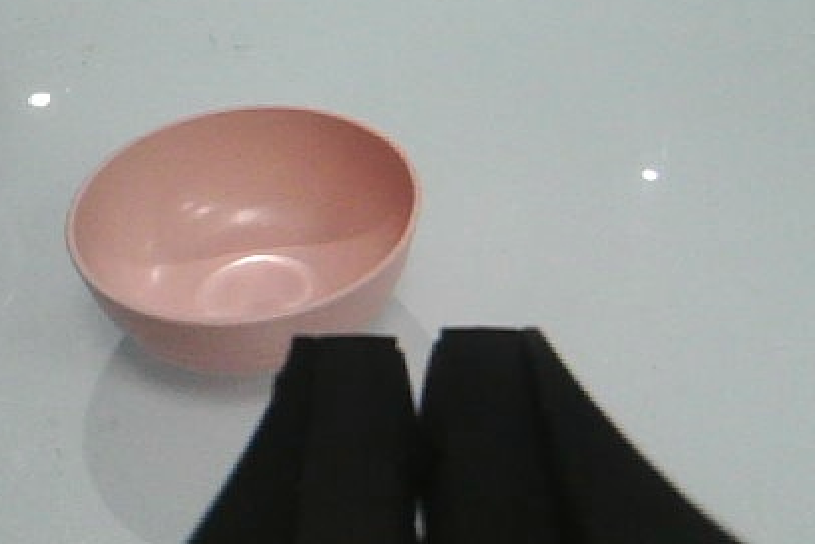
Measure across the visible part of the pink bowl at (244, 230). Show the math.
True span ≈ 13.1 cm
Edge pixels: (101, 302), (406, 160)
Span in pixels = √((406 − 101)² + (302 − 160)²) = 336 px
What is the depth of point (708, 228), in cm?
46.2
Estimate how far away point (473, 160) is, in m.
0.507
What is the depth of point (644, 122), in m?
0.535
